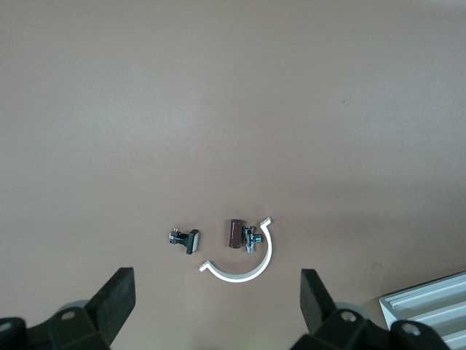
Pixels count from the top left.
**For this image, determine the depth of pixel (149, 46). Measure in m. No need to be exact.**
Approx. 0.61m.

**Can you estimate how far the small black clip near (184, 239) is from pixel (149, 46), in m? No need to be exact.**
Approx. 0.43m.

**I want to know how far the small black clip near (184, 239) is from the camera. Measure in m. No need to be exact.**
Approx. 0.64m.

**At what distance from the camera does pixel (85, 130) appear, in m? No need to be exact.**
Approx. 0.64m.

